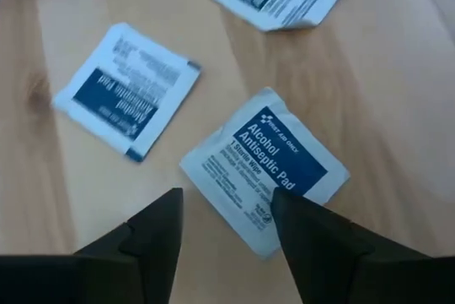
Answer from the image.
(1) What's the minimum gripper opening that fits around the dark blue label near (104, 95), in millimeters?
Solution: Around 16 millimeters, I'd say.
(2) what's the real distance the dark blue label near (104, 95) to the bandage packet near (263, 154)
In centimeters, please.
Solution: The distance is about 6.4 centimeters.
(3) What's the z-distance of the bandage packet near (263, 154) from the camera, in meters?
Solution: Depth: 0.097 meters.
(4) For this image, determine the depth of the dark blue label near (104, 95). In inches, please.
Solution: 4.1 inches or so.
